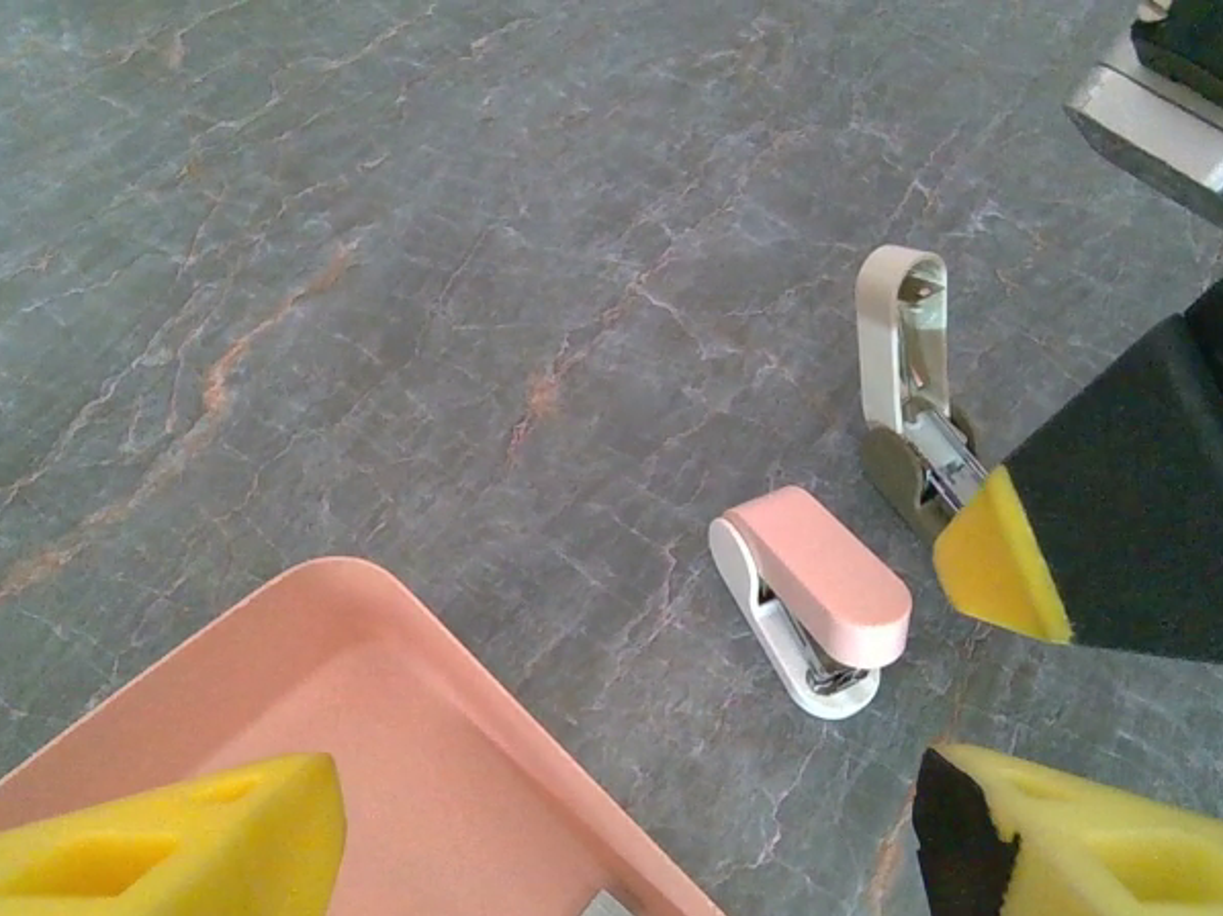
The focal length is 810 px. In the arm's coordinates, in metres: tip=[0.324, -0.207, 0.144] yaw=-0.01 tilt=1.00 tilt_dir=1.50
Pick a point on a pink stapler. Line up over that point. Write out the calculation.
Pink stapler: at (827, 612)
Spot straight below the gripper: (589, 892)
Offset right in the picture ≈ 0.057 m
Offset up in the picture ≈ 0.061 m
Picture right, in the arm's axes = (cos(yaw), sin(yaw)) = (cos(-0.01), sin(-0.01)) = (1.000, -0.010)
Picture up, in the arm's axes = (-sin(yaw), cos(yaw)) = (0.010, 1.000)
Move = offset right × picture right + offset up × picture up = 0.057 × (1.000, -0.010) + 0.061 × (0.010, 1.000) = (0.058, 0.060) m
New position = tip + move = (0.324, -0.207) + (0.058, 0.060) = (0.382, -0.147) m
Distance to move = √(0.058² + 0.060²) = 0.083 m
Already lined up (within 0.02 m)? 0.083 ≥ 0.02, so no
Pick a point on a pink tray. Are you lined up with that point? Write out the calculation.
Pink tray: at (487, 839)
Spot straight below the gripper: (589, 892)
Offset right in the picture ≈ -0.027 m
Offset up in the picture ≈ 0.013 m
Picture right, in the arm's axes = (cos(yaw), sin(yaw)) = (cos(-0.01), sin(-0.01)) = (1.000, -0.010)
Picture up, in the arm's axes = (-sin(yaw), cos(yaw)) = (0.010, 1.000)
Move = offset right × picture right + offset up × picture up = -0.027 × (1.000, -0.010) + 0.013 × (0.010, 1.000) = (-0.027, 0.013) m
New position = tip + move = (0.324, -0.207) + (-0.027, 0.013) = (0.297, -0.194) m
Distance to move = √((-0.027)² + 0.013²) = 0.030 m
Lined up (within 0.02 m)? 0.030 ≥ 0.02, so no
